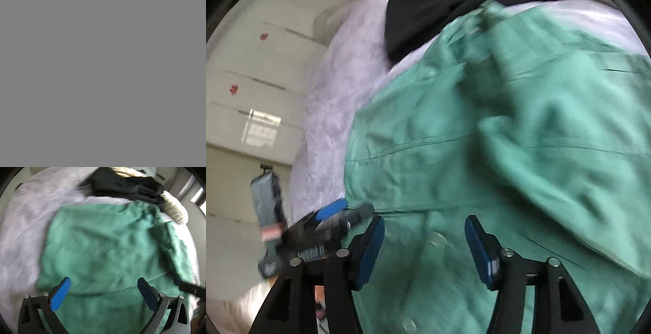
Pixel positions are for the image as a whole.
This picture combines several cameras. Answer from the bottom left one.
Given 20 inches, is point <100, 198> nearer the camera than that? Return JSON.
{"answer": true}
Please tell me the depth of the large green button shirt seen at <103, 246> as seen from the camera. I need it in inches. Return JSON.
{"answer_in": 6.9}
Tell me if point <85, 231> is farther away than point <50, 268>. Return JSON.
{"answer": true}
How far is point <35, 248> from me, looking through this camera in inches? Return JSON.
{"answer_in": 5.9}
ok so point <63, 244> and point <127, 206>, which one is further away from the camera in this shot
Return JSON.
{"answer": "point <127, 206>"}
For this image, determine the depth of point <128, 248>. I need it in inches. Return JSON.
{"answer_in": 7.0}
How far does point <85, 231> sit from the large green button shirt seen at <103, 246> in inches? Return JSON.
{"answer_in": 2.3}
